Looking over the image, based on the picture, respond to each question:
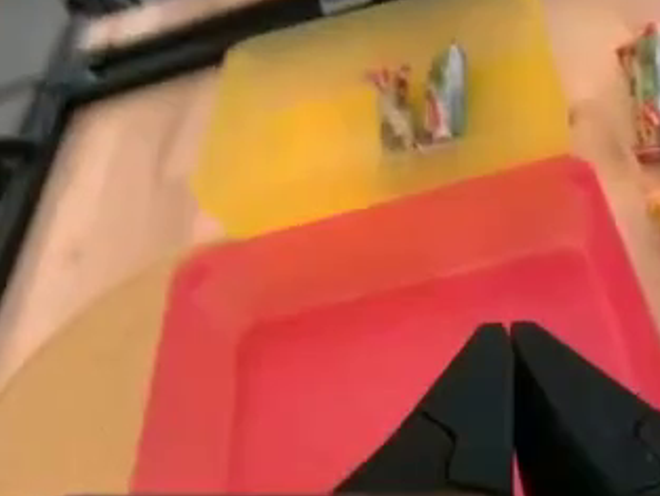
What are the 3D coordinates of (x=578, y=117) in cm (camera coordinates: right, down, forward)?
(18.3, -9.6, 47.9)

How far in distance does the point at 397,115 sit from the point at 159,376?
0.24 m

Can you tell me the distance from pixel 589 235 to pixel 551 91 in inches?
3.90

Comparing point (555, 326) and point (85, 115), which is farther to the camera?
point (85, 115)

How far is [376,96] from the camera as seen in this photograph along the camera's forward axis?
535 millimetres

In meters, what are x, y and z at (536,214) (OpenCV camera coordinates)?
(0.124, -0.020, 0.397)

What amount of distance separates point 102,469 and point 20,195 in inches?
12.02

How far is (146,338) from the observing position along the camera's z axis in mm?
498

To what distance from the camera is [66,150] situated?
2.277ft

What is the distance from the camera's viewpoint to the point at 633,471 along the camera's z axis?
0.189 feet

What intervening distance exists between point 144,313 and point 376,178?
0.659ft

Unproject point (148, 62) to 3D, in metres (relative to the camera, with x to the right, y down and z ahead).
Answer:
(-0.182, -0.190, 0.728)

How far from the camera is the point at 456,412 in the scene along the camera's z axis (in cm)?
7.3

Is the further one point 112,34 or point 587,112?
point 112,34

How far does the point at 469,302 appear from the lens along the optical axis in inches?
16.28

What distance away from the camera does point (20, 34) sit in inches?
113.84

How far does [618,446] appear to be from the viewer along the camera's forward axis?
63 millimetres

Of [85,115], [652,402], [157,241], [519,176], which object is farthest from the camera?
[85,115]

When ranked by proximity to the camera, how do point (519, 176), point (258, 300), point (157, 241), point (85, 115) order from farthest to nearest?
point (85, 115)
point (157, 241)
point (258, 300)
point (519, 176)

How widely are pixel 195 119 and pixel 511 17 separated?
305 mm

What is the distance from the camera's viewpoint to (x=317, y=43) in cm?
56.5

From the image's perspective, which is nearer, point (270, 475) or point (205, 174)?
point (270, 475)

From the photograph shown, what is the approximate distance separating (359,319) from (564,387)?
1.179 ft
